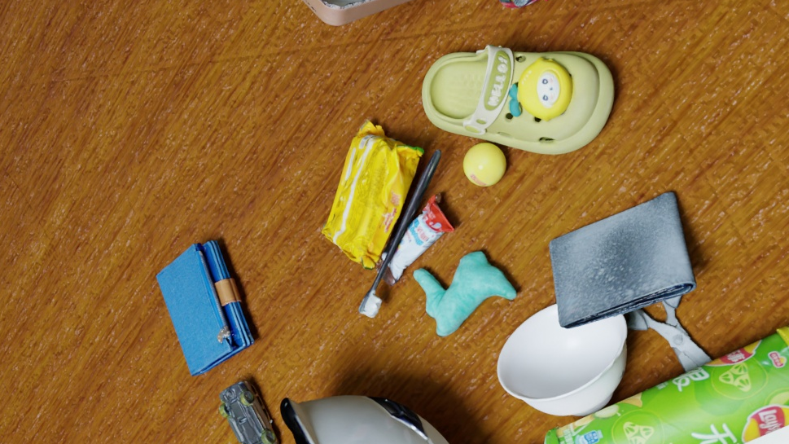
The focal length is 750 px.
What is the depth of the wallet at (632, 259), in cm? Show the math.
Edge pixels: (554, 281), (685, 240)
Actual span ≈ 11.8 cm
Apparent span = √((685 - 554)² + (281 - 240)²) = 137 px
Depth = focal length · actual span / apparent span = 750 · 11.8 / 137 = 64.6 cm
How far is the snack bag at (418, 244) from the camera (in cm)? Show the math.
Edge pixels: (383, 277), (447, 218)
Actual span ≈ 8.7 cm
Apparent span = √((447 - 383)² + (277 - 218)²) = 87 px
Depth = focal length · actual span / apparent span = 750 · 8.7 / 87 = 75.0 cm
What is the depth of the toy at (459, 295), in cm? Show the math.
Edge pixels: (426, 312), (503, 272)
Actual span ≈ 8.4 cm
Apparent span = √((503 - 426)² + (312 - 272)²) = 87 px
Depth = focal length · actual span / apparent span = 750 · 8.4 / 87 = 72.4 cm
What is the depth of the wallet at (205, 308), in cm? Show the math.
Edge pixels: (185, 250), (224, 361)
Actual span ≈ 13.6 cm
Apparent span = √((224 - 185)² + (361 - 250)²) = 118 px
Depth = focal length · actual span / apparent span = 750 · 13.6 / 118 = 86.4 cm
